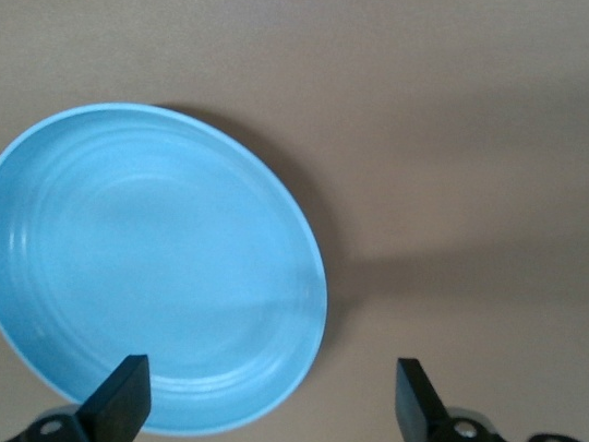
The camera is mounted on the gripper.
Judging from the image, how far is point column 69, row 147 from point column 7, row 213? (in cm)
~5.6 cm.

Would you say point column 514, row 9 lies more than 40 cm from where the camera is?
No.

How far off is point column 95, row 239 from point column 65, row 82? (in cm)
~8.8 cm.

